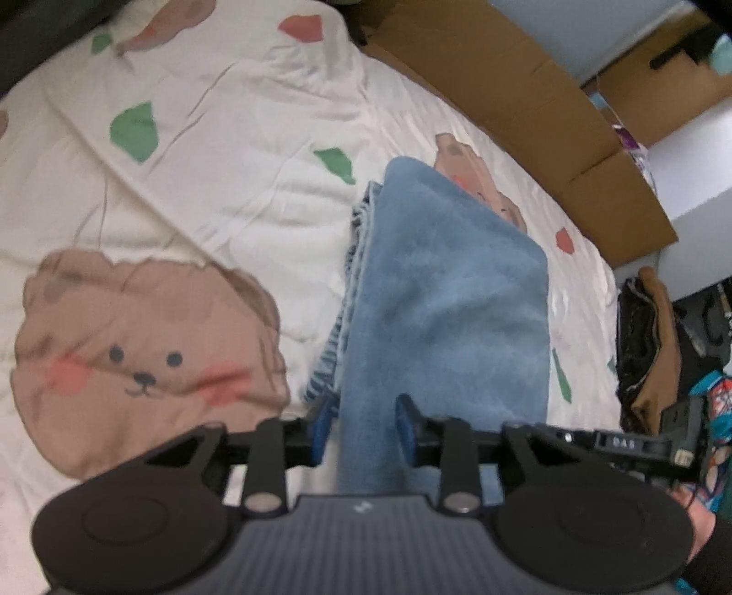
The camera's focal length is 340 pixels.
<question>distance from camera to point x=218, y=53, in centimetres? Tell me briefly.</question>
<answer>The distance between the lens and point x=218, y=53 is 29.1 cm.</answer>
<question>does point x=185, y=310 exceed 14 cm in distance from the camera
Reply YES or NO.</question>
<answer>YES</answer>
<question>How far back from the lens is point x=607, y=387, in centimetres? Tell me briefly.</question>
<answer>Point x=607, y=387 lies at roughly 46.4 cm from the camera.</answer>
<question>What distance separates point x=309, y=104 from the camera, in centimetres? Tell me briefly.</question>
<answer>Point x=309, y=104 is at a depth of 34.5 cm.</answer>
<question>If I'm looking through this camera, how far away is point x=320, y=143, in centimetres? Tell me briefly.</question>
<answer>The distance between the lens and point x=320, y=143 is 33.4 cm.</answer>
